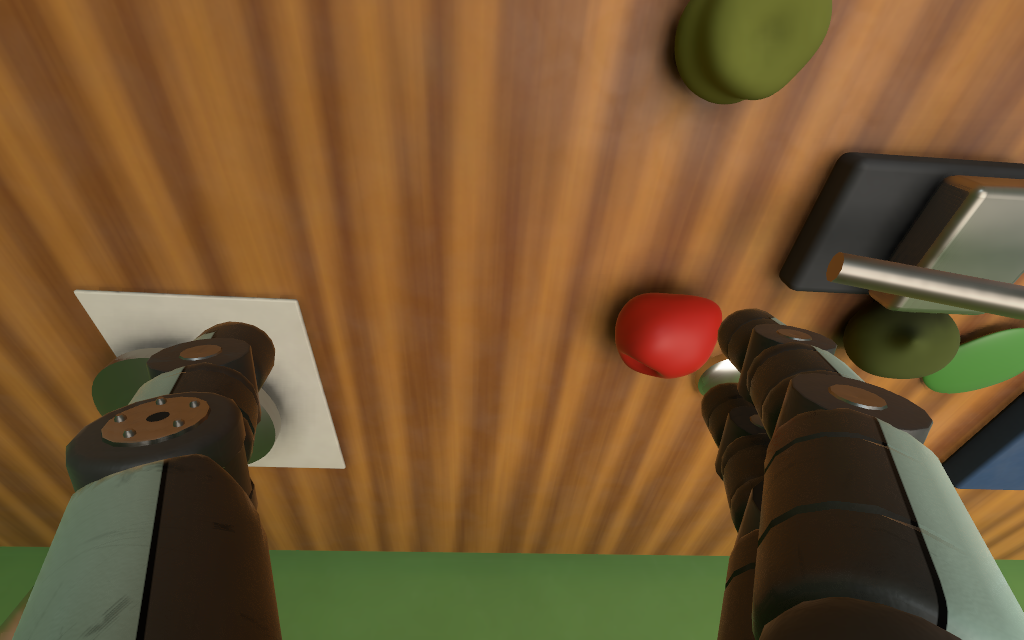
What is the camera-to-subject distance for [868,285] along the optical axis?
0.287m

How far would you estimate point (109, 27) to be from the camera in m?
0.279

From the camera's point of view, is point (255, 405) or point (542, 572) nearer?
point (255, 405)

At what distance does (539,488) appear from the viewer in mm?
617

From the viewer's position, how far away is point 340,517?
65.6 centimetres

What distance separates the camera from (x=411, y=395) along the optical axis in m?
0.495

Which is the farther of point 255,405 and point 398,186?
point 398,186

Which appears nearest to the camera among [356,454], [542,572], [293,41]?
[293,41]

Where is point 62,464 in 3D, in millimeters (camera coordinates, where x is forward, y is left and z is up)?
(563, 611, -197)

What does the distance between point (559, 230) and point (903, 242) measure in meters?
0.284

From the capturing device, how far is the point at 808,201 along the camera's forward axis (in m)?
0.360

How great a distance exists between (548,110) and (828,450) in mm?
307

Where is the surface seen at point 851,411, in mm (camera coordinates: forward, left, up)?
(77, -63, -17)

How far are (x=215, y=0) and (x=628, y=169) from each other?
311 mm

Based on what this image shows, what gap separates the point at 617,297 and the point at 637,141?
0.486 ft

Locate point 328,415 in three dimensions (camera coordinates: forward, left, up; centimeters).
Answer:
(50.6, 22.4, -11.7)

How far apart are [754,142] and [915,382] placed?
0.398m

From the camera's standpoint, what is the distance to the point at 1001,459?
533 mm

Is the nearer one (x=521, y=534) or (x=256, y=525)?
(x=256, y=525)

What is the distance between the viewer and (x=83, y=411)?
0.502 meters

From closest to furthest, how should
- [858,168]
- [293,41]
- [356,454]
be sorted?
[293,41] → [858,168] → [356,454]

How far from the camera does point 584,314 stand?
428 millimetres

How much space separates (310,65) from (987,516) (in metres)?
1.134
